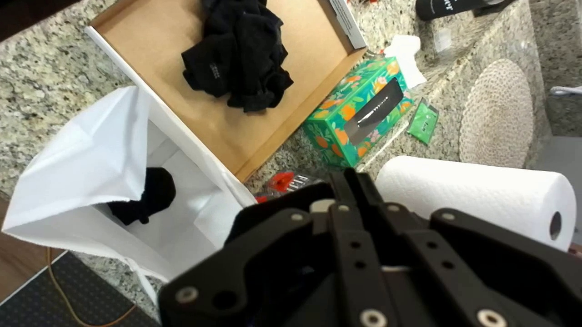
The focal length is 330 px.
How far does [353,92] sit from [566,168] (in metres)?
0.864

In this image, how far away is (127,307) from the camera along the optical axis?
136.8 centimetres

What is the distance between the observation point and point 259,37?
0.557 meters

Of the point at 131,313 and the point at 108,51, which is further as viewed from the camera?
the point at 131,313

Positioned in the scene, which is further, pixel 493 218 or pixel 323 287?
pixel 493 218

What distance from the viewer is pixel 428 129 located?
0.727 metres

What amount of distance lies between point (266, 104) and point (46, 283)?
3.888 ft

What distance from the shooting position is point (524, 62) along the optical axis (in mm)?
934

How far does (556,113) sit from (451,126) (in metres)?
0.539

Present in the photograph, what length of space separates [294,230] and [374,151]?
1.894 ft

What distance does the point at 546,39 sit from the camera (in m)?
0.933

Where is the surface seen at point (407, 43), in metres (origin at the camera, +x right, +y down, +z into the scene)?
(0.278, -0.294, 0.813)

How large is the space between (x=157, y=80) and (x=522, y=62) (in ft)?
3.114

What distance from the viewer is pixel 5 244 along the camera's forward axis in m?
1.137

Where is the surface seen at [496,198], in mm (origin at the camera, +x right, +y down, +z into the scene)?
(292, 50, 480)

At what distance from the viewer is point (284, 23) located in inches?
24.76

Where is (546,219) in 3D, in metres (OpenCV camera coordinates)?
(0.343, 0.075, 0.452)

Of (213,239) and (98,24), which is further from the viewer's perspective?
(213,239)

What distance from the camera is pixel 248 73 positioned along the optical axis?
1.810 ft

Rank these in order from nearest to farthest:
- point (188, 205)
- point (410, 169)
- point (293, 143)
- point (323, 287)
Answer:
1. point (323, 287)
2. point (188, 205)
3. point (410, 169)
4. point (293, 143)

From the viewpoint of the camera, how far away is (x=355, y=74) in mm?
703

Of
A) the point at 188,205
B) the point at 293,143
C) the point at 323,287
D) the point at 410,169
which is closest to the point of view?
the point at 323,287

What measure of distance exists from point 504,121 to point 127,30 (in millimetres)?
923
